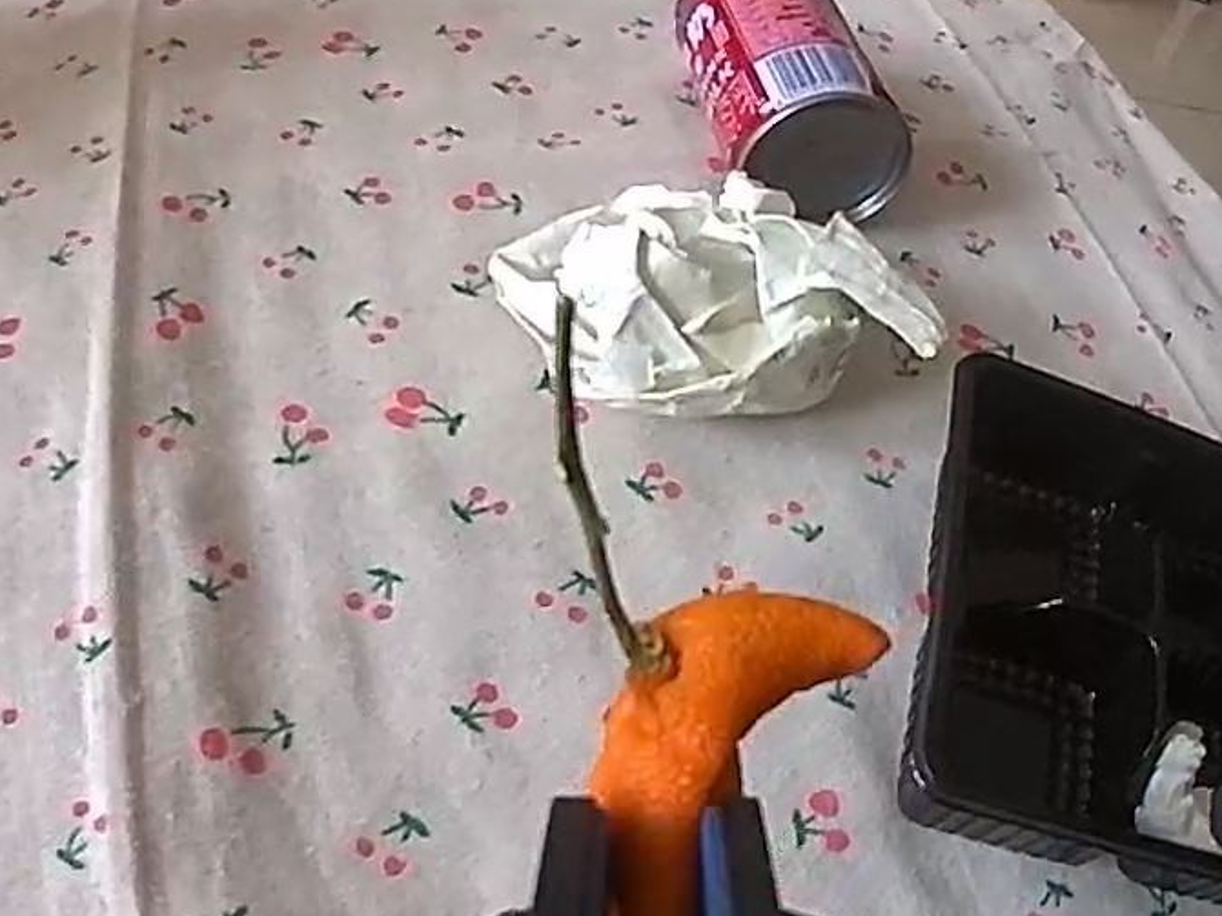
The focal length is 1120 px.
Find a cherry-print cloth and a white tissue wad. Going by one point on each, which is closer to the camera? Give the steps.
Cherry-print cloth: at (4, 636), depth: about 19.4 cm
White tissue wad: at (712, 308), depth: about 23.5 cm
Depths: 19.4 < 23.5
Answer: cherry-print cloth
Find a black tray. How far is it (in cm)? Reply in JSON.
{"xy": [1128, 580], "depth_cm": 24.6}
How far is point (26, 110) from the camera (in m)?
0.27
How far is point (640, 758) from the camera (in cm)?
12.0
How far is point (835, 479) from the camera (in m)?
0.26
